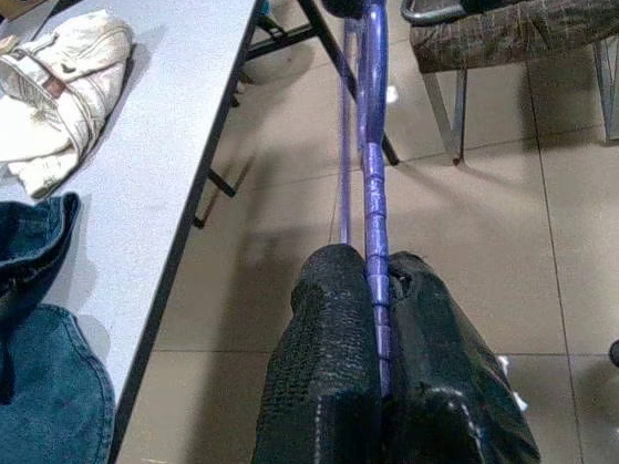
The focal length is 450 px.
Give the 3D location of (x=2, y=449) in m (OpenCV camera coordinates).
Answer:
(-0.222, 0.158, 0.338)

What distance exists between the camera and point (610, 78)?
1001 mm

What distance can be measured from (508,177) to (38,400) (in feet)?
3.459

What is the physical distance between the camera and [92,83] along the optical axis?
0.636 meters

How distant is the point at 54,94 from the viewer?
0.647 meters

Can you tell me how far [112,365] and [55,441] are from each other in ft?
0.216

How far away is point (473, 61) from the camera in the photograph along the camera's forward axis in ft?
2.921

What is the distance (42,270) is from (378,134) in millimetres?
499

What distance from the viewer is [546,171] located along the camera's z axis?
1057 millimetres

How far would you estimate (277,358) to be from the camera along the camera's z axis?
0.065 meters

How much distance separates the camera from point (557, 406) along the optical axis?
2.652 feet

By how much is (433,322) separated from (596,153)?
1172mm

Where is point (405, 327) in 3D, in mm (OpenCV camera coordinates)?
(14, 14, 66)

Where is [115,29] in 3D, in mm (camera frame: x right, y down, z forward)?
(-286, -299, 672)

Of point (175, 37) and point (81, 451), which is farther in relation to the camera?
point (175, 37)

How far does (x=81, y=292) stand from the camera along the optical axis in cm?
46.2

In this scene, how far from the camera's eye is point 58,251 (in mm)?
503

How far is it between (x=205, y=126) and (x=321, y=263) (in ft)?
1.514

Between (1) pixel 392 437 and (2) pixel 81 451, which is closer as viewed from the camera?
(1) pixel 392 437

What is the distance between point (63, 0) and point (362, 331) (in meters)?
1.403

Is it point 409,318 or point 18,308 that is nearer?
point 409,318

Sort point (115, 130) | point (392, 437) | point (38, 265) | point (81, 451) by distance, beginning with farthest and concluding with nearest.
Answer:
1. point (115, 130)
2. point (38, 265)
3. point (81, 451)
4. point (392, 437)

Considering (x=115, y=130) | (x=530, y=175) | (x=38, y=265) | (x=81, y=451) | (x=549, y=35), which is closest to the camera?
(x=81, y=451)
